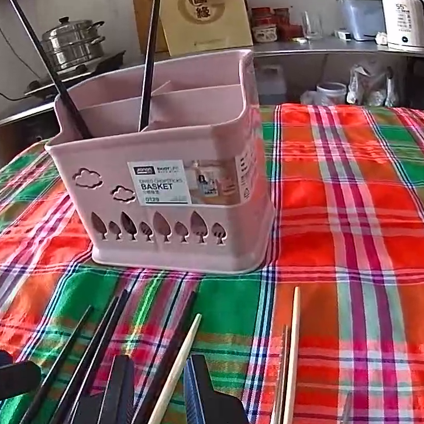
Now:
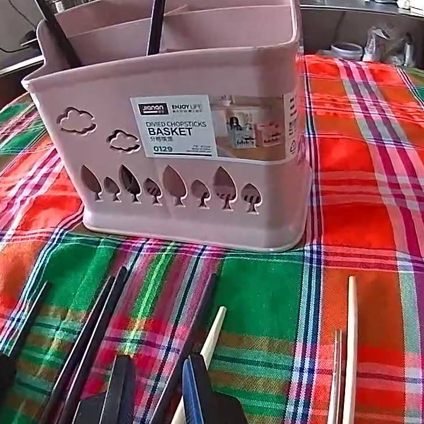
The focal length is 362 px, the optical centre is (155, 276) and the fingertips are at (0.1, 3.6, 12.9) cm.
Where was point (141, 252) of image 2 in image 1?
[138, 279]
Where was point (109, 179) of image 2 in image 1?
[113, 223]
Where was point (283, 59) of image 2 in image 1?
[235, 131]
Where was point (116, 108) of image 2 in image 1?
[117, 169]
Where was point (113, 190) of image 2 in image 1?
[116, 231]
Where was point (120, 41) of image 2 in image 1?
[119, 113]
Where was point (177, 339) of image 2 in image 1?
[165, 338]
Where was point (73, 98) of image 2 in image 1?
[85, 161]
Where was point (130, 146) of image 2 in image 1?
[128, 197]
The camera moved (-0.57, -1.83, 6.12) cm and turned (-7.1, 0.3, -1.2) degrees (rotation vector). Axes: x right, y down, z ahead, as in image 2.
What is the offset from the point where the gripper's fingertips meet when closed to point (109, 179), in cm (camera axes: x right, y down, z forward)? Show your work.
Match in image 1: (113, 223)
Lens distortion: small
With the camera's turn undone = (113, 223) rotated by (7.1, -0.3, 1.2) degrees = (112, 175)
Disparity in y = 175 - 179 = -4 px, too small to triangulate
Estimated depth ~ 20.9 cm
Right of the camera ~ -2.7 cm
Down from the camera ~ -5.8 cm
From the fingertips = (right, down, depth) - fingertips = (-2.7, -5.8, 20.9) - (0.1, 3.6, 12.9) = (-2.8, -9.4, 8.0) cm
Is that point where the fingertips would close? no
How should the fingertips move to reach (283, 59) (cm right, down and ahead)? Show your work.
Match in image 1: (235, 131)
Lens distortion: too large to triangulate
Estimated depth ~ 11.6 cm
Right of the camera ~ 5.0 cm
Down from the camera ~ -8.5 cm
From the fingertips = (right, down, depth) - fingertips = (5.0, -8.5, 11.6) - (0.1, 3.6, 12.9) = (4.9, -12.1, -1.3) cm
Is that point where the fingertips would close? no
